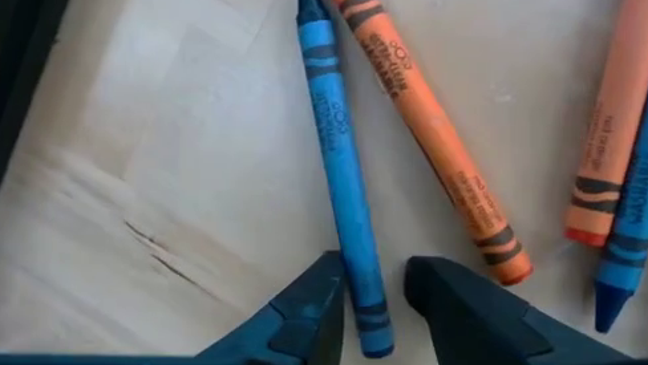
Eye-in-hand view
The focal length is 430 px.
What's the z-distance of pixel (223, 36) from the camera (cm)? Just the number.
11.0
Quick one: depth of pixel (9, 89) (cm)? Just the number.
11.6
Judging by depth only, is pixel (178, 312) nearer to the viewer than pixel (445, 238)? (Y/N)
N
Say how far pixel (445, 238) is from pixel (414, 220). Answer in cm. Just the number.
0.8
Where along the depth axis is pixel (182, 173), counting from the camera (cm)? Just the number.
11.8
